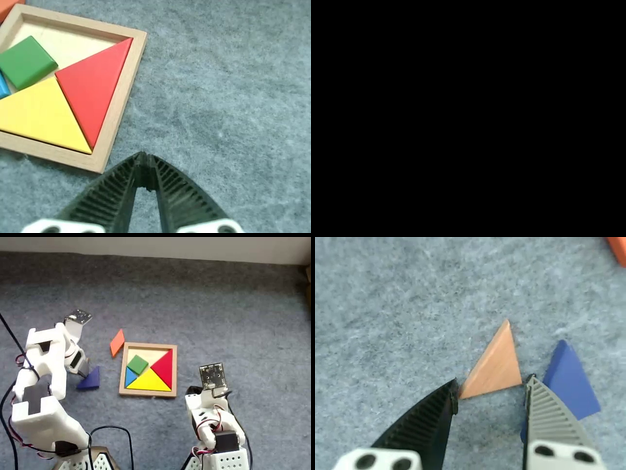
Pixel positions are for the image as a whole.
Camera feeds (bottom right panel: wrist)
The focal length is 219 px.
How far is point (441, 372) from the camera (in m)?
0.12
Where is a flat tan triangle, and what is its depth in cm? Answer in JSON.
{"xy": [494, 364], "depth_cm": 10.6}
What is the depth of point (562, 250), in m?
0.09
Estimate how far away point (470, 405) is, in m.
0.13
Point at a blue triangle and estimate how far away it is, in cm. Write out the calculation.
Location: (570, 380)
Opposite edges: (553, 353), (582, 418)
Size in the image = √((582 − 553)² + (418 − 353)²) = 71 px
Real size ≈ 3.5 cm
Distance = focal length × real size ÷ size in the image = 219 × 3.5 ÷ 71 = 10.8 cm
